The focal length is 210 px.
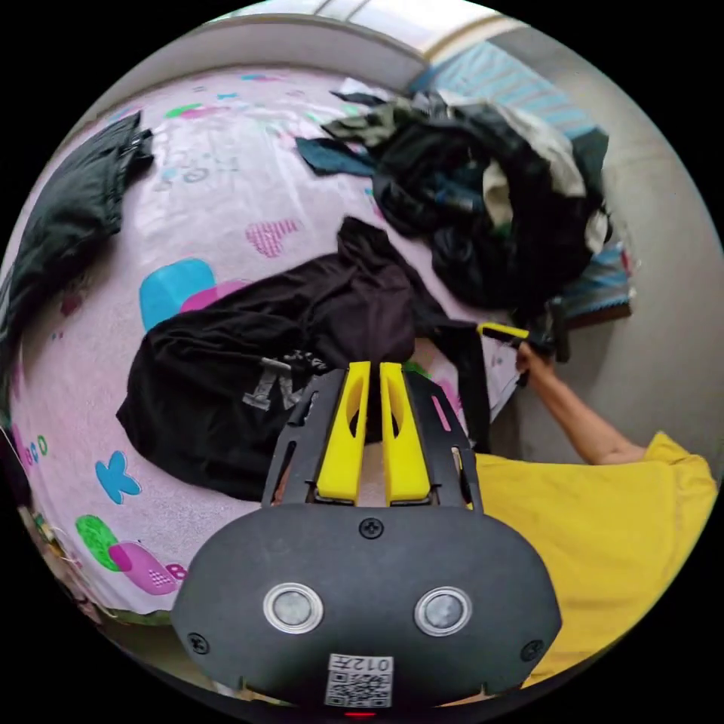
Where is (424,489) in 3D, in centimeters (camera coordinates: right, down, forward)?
(2.0, 4.0, 6.2)

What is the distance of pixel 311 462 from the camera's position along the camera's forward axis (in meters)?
0.069

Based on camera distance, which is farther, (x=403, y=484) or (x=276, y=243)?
(x=276, y=243)

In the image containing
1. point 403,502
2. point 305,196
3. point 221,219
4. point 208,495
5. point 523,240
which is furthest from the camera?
point 523,240

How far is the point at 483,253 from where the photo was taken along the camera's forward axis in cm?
53.2

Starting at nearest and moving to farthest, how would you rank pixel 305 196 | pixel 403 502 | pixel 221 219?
pixel 403 502 < pixel 221 219 < pixel 305 196

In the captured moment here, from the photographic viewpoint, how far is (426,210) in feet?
1.674

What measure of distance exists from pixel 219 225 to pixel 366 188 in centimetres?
41.2

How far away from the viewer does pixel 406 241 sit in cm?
52.4

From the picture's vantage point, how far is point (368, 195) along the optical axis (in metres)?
0.477

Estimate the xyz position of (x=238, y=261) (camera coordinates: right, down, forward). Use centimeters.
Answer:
(-22.7, -19.2, 31.4)

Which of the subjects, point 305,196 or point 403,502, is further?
point 305,196

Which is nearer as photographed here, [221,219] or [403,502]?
[403,502]

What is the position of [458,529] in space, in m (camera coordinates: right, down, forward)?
(0.026, 0.044, 0.045)

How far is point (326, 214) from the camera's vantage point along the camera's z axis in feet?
1.339

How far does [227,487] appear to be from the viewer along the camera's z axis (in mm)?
260

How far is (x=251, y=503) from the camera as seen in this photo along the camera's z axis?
0.921 ft

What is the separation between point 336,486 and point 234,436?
0.298 m

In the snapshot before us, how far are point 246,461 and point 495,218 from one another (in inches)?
33.79

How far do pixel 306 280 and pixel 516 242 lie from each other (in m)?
0.744

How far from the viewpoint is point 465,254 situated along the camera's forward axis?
1.674 feet

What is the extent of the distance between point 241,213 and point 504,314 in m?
0.970

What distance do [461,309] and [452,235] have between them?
22.6cm
